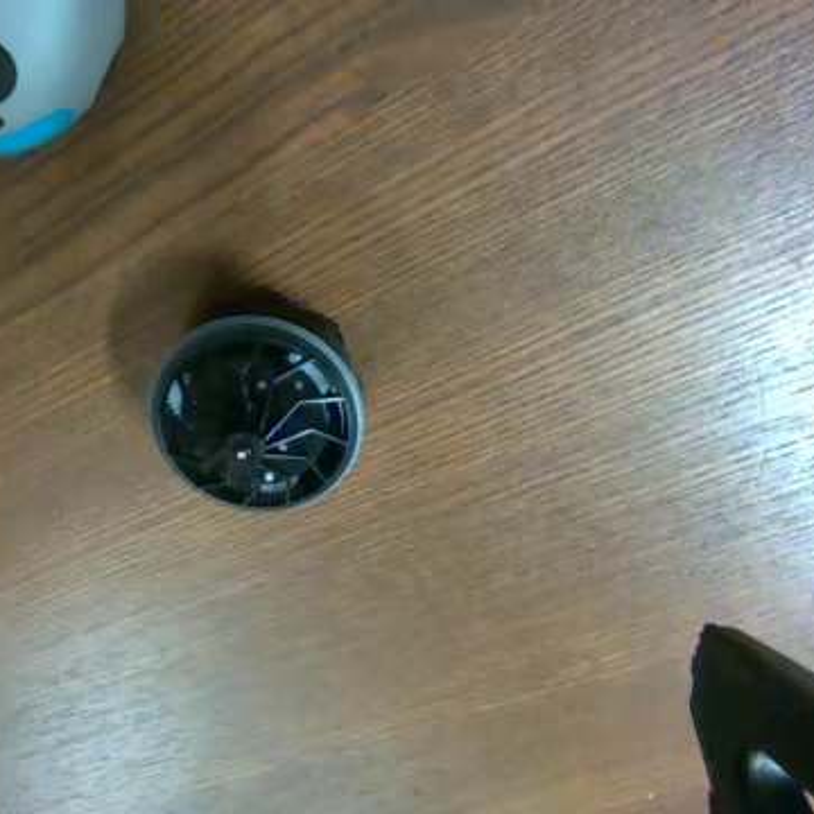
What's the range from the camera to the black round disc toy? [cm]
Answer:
Around 17.3 cm.
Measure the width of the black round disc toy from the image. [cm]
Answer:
Around 5.1 cm.
